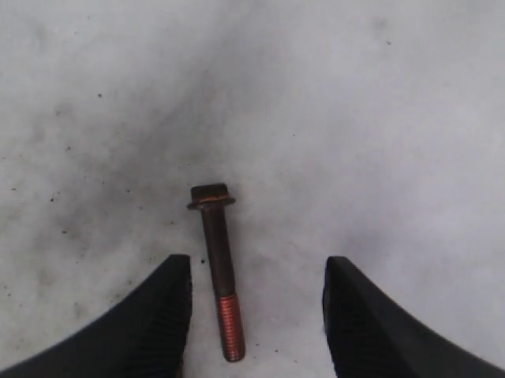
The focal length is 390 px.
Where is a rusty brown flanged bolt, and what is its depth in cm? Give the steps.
Location: (217, 263)
Endpoints: (210, 184), (221, 349)
Size in pixels = √((221 - 210)² + (349 - 184)²) = 165 px
True size ≈ 6.9 cm
Depth = focal length × true size / size in pixels = 390 × 6.9 / 165 = 16.3 cm
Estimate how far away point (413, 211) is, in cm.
19.0
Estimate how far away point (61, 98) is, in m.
0.16
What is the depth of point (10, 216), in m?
0.15
